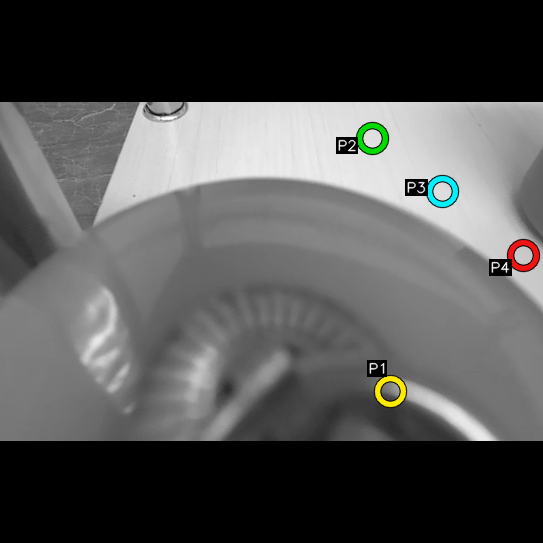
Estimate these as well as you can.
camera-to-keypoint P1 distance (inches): 4
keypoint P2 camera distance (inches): 9
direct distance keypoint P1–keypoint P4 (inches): 5
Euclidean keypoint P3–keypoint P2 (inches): 2
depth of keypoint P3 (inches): 8
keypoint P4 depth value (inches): 7
